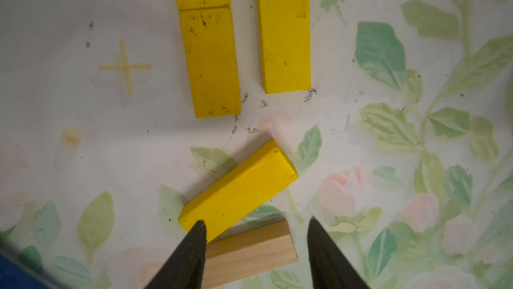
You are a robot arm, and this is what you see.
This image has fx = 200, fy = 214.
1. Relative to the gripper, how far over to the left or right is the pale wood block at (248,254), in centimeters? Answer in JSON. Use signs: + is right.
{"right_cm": -0.8}
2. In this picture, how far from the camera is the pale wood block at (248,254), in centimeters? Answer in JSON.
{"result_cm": 15.9}
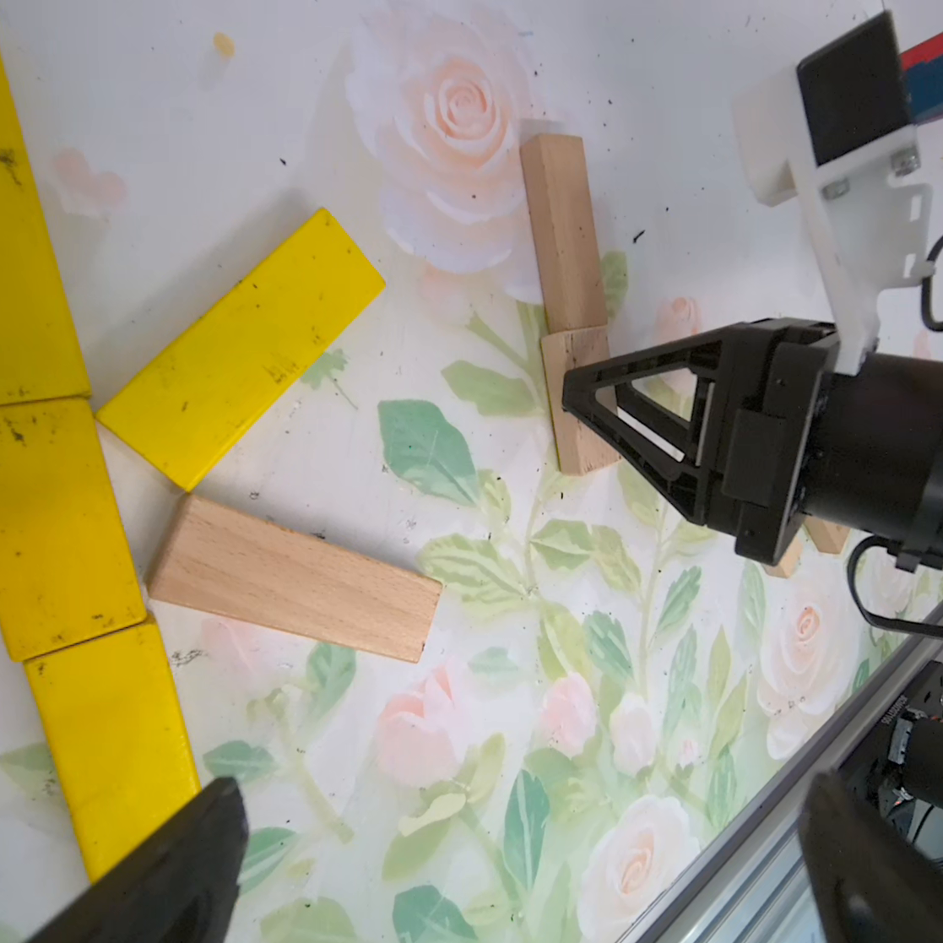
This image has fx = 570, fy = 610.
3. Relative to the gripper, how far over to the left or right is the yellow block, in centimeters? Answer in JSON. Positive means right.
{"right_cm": -12.4}
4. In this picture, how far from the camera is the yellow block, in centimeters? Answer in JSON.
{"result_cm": 14.4}
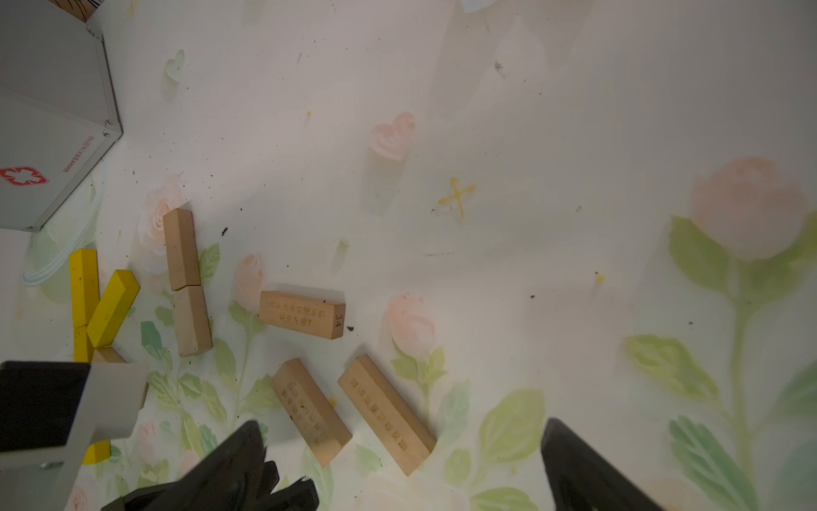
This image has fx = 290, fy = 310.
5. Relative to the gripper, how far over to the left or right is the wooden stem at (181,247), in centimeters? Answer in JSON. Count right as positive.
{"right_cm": -22.0}
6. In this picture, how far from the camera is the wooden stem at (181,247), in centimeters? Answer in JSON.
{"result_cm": 28.5}
